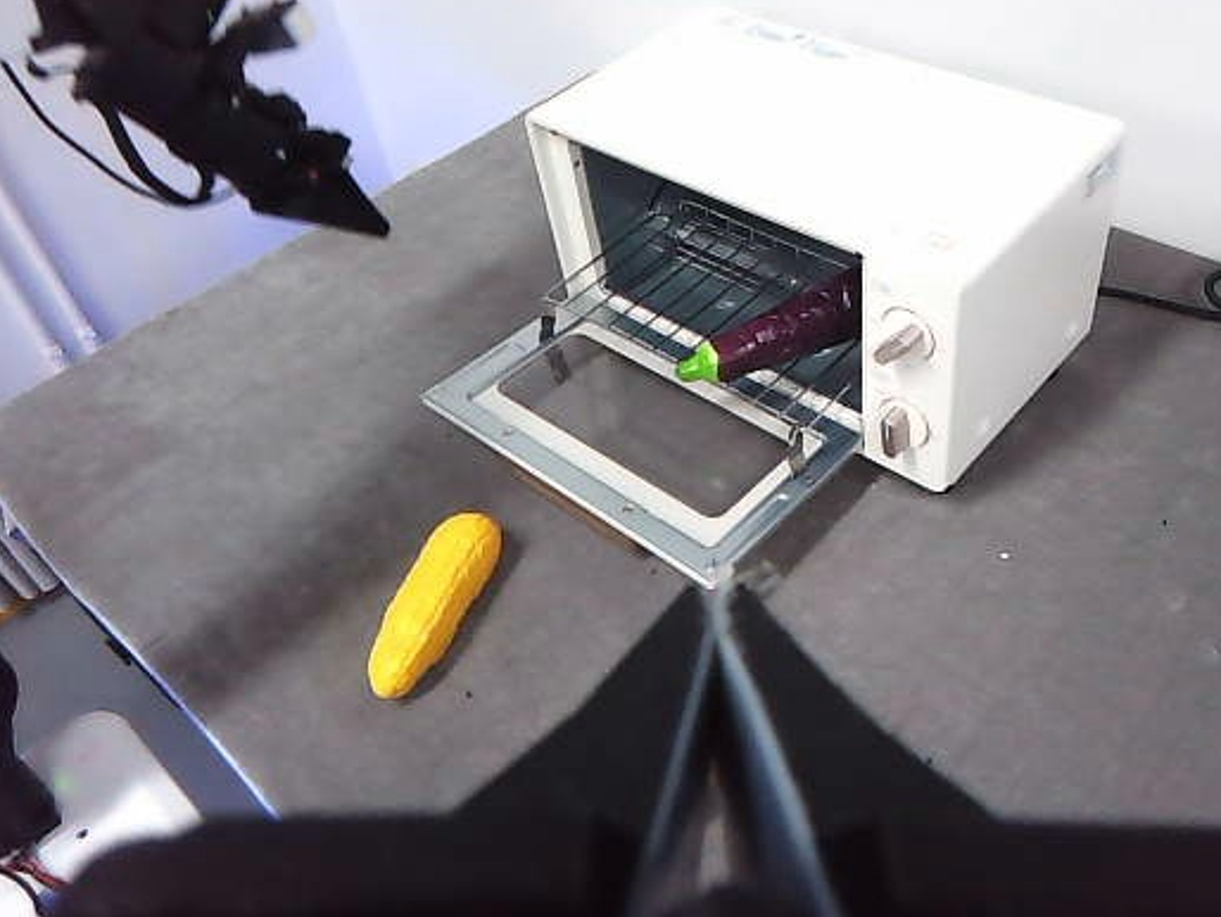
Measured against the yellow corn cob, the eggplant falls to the right in the image.
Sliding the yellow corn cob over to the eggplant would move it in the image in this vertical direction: up.
